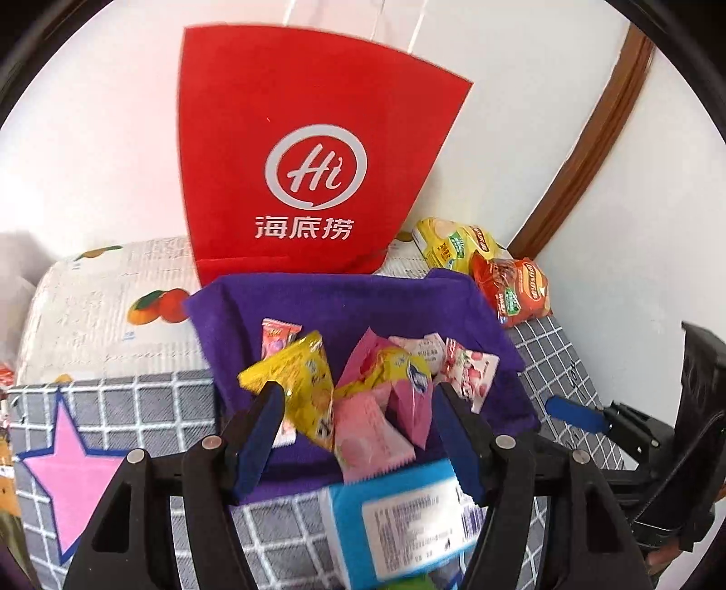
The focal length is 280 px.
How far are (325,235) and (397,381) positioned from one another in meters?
0.157

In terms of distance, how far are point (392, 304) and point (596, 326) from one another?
1.744ft

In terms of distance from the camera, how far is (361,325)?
1.020 ft

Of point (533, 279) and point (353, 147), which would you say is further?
point (533, 279)

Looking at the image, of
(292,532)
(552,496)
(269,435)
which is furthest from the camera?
(292,532)

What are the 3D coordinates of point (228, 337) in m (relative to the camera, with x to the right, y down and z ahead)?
(-0.115, 0.020, 0.231)

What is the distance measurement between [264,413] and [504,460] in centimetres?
7.9

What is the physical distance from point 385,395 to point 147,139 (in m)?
0.364

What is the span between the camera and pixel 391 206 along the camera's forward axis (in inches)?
10.38

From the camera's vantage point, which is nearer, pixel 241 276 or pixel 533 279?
pixel 241 276

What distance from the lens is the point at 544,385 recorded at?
342 mm

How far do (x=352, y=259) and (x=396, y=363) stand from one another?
0.142 meters

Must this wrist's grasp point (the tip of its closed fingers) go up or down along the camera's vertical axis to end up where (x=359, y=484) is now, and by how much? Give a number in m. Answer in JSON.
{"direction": "down", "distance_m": 0.081}

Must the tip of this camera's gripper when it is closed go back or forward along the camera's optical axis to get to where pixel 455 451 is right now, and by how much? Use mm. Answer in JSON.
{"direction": "back", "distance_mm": 50}

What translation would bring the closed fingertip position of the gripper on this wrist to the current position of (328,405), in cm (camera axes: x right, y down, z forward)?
(-2.1, 3.0, 6.2)

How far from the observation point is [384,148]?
202 mm

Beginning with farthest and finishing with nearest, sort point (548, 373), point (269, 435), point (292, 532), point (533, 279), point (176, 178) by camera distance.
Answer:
point (533, 279), point (548, 373), point (176, 178), point (292, 532), point (269, 435)

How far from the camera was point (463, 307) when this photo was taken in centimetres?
35.6

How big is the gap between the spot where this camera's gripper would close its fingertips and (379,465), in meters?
0.080

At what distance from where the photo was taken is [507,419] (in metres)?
0.270

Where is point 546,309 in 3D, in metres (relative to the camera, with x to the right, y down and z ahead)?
(0.338, -0.010, 0.418)

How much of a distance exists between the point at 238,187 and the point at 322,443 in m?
0.207

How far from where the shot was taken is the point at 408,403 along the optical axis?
0.678 ft

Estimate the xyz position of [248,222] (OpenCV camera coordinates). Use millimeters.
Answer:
(-99, -84, 230)

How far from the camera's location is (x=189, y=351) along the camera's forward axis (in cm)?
24.0

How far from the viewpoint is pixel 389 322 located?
0.324m

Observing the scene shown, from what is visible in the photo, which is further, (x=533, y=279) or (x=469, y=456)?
(x=533, y=279)
